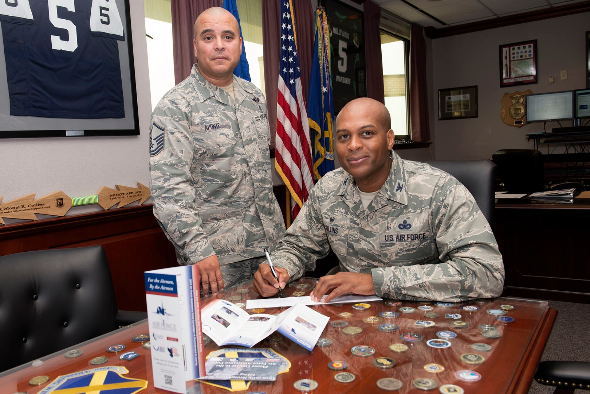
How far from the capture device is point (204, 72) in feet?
6.10

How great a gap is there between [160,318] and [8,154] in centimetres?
158

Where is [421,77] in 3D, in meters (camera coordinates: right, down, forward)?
(1.81, -1.72, 6.36)

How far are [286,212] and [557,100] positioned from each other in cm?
437

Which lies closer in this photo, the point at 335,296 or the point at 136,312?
the point at 335,296

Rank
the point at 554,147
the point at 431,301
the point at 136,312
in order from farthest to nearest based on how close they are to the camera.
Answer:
the point at 554,147 → the point at 136,312 → the point at 431,301

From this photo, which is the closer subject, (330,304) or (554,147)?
(330,304)

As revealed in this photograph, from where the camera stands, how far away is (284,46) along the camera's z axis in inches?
131

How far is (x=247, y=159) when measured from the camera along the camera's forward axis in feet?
6.19

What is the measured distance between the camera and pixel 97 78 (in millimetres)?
2168

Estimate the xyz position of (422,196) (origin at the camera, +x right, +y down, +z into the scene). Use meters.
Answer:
(0.40, 0.00, 1.40)

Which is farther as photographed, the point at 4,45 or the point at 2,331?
the point at 4,45

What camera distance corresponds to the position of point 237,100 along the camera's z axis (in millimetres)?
1928

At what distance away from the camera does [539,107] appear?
19.5 ft

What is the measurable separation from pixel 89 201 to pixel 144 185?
0.34 metres

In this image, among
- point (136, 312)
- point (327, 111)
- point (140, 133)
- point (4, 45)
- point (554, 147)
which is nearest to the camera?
point (136, 312)

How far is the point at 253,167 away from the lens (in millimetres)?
1897

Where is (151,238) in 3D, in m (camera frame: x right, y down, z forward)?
(-0.79, 0.23, 2.45)

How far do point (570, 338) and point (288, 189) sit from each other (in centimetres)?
199

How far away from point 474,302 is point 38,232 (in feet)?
5.88

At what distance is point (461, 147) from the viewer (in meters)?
6.98

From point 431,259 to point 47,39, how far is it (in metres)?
1.86

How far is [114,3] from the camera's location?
2244mm
